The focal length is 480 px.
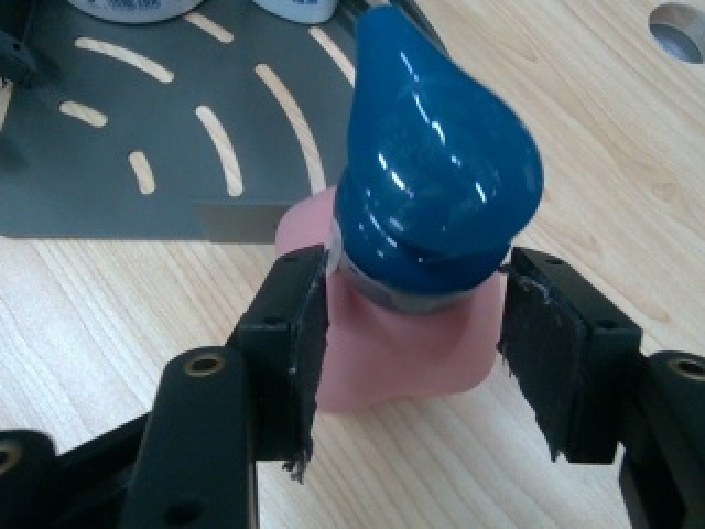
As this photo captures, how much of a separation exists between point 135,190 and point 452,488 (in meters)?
0.195

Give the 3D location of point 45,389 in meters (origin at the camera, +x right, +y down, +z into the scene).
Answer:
(-0.125, 0.051, 0.198)

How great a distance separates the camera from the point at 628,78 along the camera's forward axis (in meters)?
0.280

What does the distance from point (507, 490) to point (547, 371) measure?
142mm

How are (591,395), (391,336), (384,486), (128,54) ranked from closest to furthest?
(591,395) → (391,336) → (384,486) → (128,54)

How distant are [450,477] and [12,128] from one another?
25.8 cm

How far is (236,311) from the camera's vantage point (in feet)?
0.702

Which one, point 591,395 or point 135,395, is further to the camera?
point 135,395

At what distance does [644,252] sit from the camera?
241 millimetres

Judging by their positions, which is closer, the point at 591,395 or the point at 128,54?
the point at 591,395

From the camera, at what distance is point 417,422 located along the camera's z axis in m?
0.205

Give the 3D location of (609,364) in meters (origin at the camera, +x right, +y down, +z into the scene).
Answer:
(0.039, 0.015, 0.072)

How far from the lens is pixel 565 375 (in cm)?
7.6

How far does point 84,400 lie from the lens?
0.648 feet

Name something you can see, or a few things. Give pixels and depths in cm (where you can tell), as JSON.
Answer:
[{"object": "blue cap", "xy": [432, 175]}, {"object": "pink bottle", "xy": [399, 353], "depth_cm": 13.6}]

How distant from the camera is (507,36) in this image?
0.928 feet

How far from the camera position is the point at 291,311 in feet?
0.255
